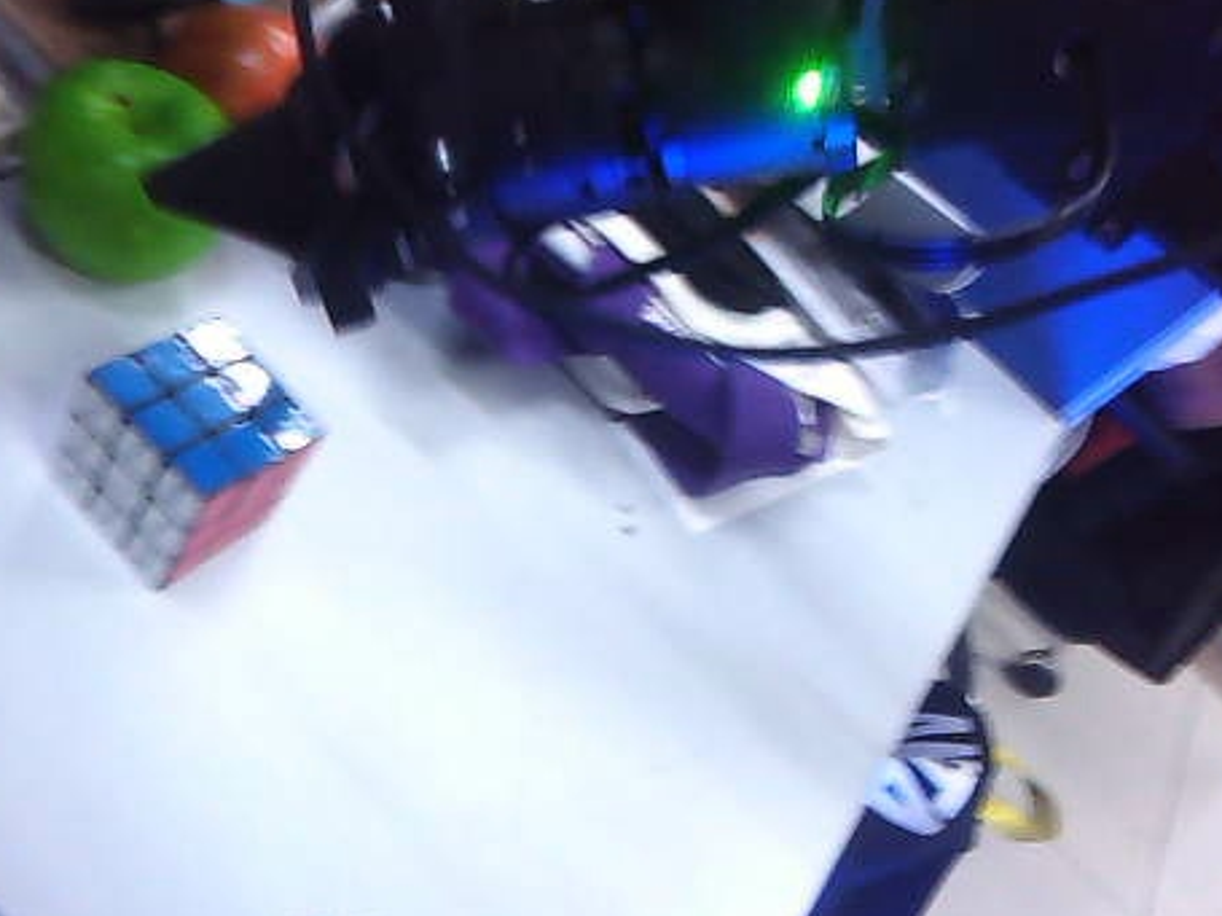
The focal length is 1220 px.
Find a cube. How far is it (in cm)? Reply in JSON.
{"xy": [186, 441], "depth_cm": 38.0}
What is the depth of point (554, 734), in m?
0.454
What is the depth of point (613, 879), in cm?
42.9
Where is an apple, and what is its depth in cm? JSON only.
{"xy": [108, 122], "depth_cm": 43.8}
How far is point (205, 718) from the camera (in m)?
0.394
